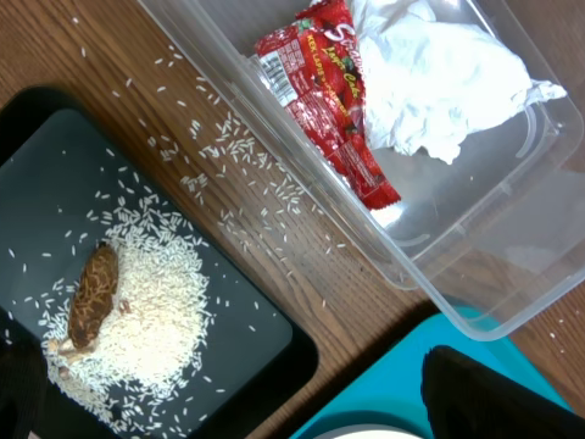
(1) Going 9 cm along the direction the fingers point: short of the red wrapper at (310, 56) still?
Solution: yep
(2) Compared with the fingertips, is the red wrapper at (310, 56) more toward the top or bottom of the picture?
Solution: top
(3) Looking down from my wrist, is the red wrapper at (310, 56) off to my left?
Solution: nope
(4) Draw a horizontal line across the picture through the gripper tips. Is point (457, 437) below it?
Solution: yep
